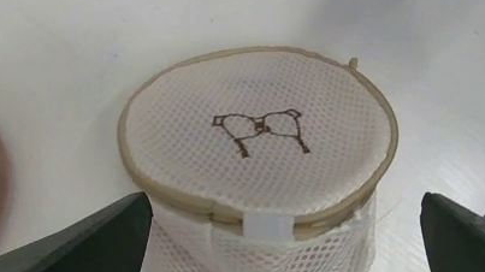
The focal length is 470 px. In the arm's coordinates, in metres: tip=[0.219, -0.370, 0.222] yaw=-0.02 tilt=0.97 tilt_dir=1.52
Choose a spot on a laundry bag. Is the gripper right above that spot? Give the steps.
Laundry bag: pixel (258, 148)
Going straight down, the gripper lands at: (279, 196)
Gap right in the image ≈ -0.010 m
Gap up in the image ≈ 0.025 m
Image right, in the arm's axes = (cos(yaw), sin(yaw)) = (cos(-0.02), sin(-0.02)) = (1.000, -0.020)
Image up, in the arm's axes = (-sin(yaw), cos(yaw)) = (0.020, 1.000)
Move = gap right × image right + gap up × image up = -0.010 × (1.000, -0.020) + 0.025 × (0.020, 1.000) = (-0.009, 0.025) m
New position = tip + move = (0.219, -0.370) + (-0.009, 0.025) = (0.210, -0.345) m
Length of the move = √((-0.009)² + 0.025²) = 0.027 m
Lined up (within 0.02 m)? 0.027 ≥ 0.02, so no
